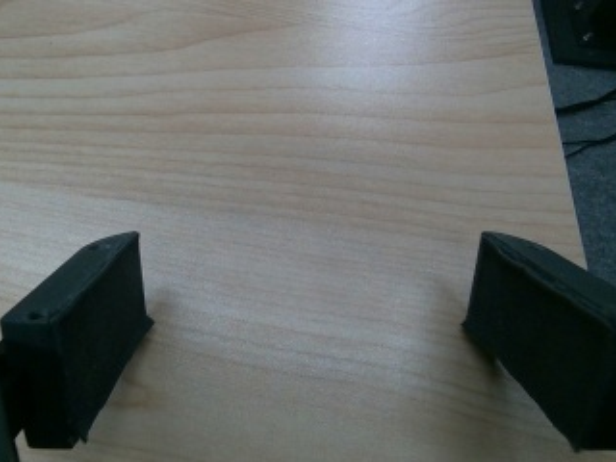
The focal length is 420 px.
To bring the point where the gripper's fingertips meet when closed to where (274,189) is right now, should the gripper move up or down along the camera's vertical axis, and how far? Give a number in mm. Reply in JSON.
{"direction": "up", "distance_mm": 18}

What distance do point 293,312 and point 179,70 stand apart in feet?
0.310

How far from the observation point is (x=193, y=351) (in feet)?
0.322

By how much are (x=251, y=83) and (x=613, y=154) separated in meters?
1.272

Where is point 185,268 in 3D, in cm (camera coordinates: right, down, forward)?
(-3.2, 1.0, 10.8)

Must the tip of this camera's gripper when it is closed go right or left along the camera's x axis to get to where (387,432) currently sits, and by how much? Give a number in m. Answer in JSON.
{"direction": "right", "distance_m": 0.018}

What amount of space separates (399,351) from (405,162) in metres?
0.057

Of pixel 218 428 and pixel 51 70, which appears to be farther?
pixel 51 70

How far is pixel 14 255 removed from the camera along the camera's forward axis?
0.105 m

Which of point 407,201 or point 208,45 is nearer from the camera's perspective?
point 407,201

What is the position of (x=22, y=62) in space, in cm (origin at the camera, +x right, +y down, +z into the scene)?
(-10.1, -6.0, 13.9)

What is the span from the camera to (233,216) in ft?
0.382

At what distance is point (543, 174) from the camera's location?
0.131m

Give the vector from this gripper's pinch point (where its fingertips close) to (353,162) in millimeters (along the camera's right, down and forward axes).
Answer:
(14, -27, 16)

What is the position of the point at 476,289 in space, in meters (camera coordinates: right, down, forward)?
(0.034, 0.012, 0.089)

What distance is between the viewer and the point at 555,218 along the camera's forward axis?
0.124m

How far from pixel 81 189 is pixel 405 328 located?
0.319 ft

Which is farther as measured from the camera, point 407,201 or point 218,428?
point 407,201

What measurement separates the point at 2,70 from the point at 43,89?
19 millimetres

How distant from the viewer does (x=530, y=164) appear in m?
0.133

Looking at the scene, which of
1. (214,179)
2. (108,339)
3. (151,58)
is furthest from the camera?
(151,58)

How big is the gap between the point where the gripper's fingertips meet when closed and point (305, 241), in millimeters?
4

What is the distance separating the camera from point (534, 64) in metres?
0.155

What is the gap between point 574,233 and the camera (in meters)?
0.122

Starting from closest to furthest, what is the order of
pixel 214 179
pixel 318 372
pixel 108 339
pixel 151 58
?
pixel 108 339
pixel 318 372
pixel 214 179
pixel 151 58

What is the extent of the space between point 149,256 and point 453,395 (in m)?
0.082

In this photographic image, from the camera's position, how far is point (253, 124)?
5.23 inches
